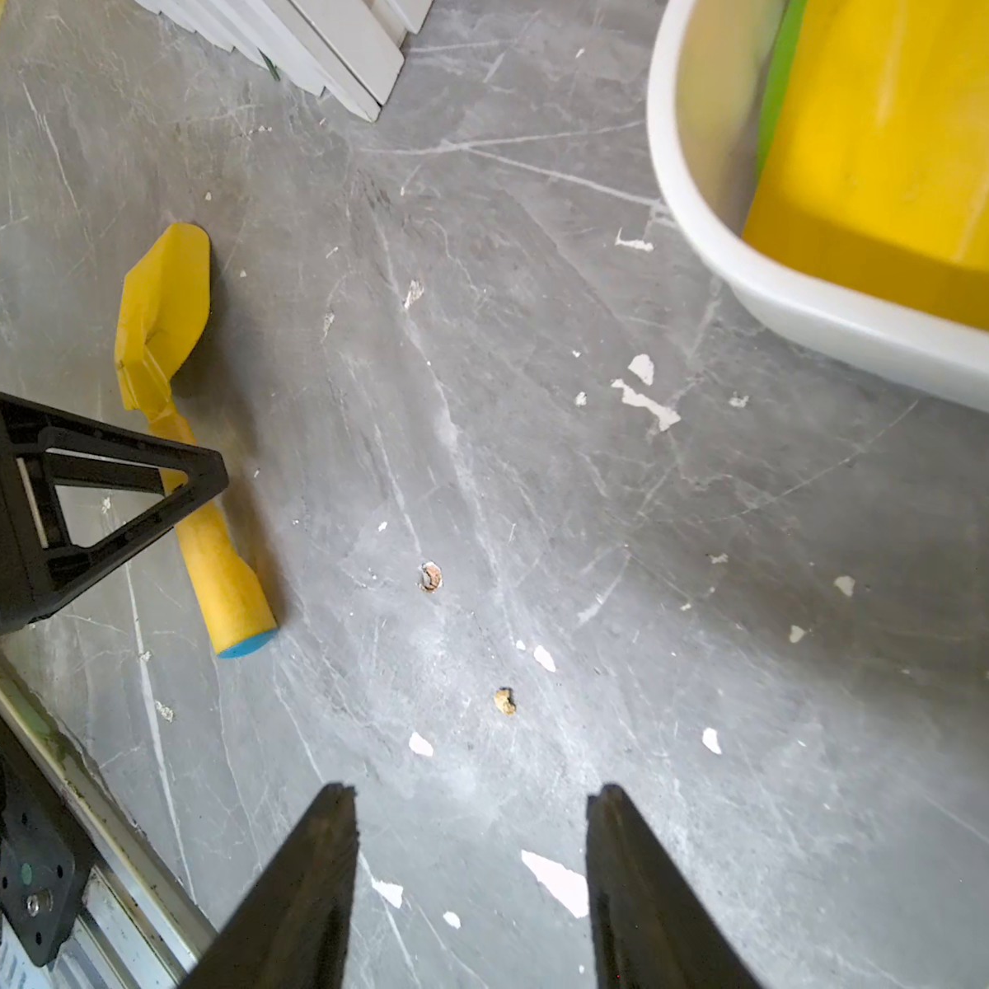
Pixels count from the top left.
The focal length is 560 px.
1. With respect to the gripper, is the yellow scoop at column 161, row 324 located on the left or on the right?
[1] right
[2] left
2
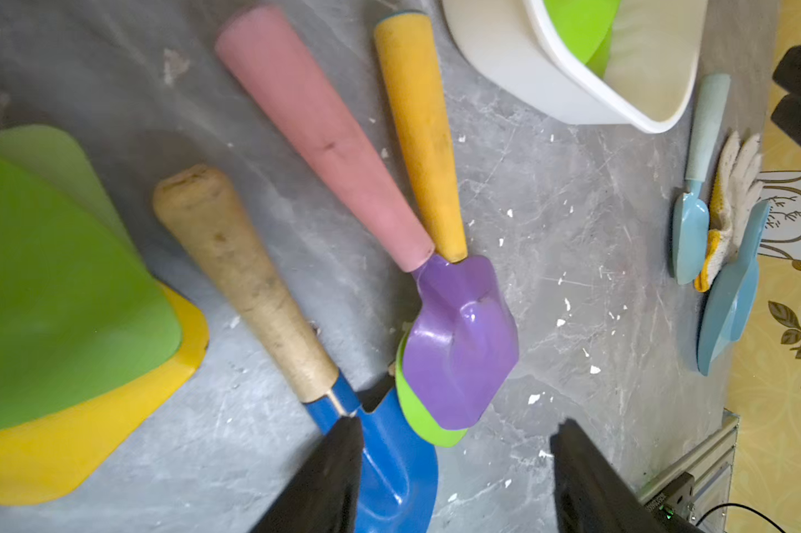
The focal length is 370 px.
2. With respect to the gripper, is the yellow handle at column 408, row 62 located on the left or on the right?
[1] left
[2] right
1
